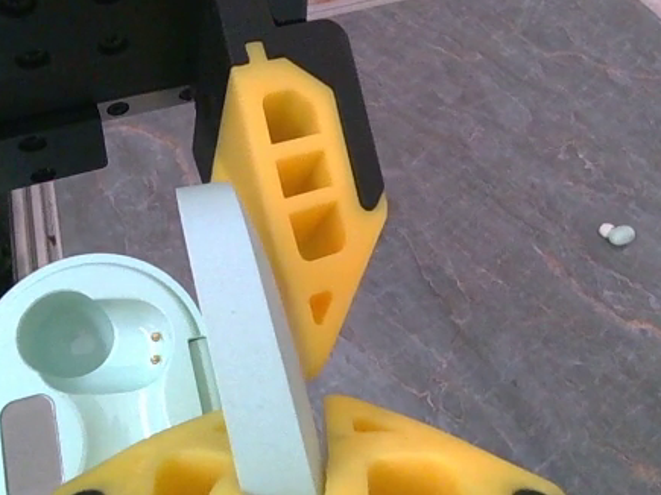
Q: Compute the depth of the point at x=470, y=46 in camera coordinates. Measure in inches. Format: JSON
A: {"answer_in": 25.9}
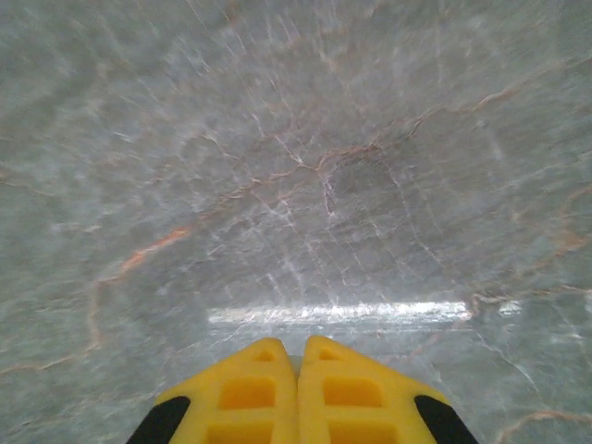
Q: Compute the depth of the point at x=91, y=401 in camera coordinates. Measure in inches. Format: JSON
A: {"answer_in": 9.5}
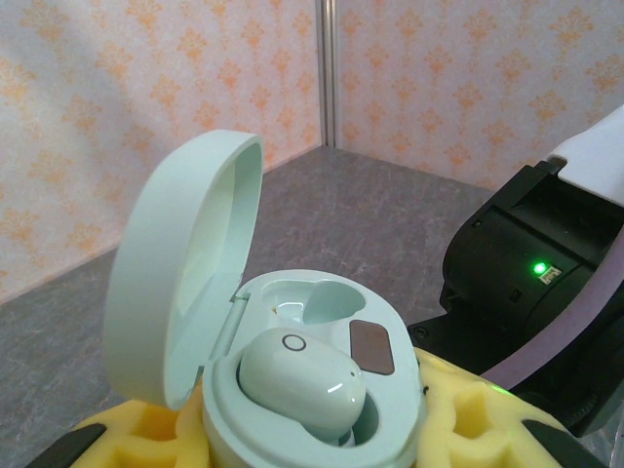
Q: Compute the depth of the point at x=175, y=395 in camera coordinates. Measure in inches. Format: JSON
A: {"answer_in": 2.4}
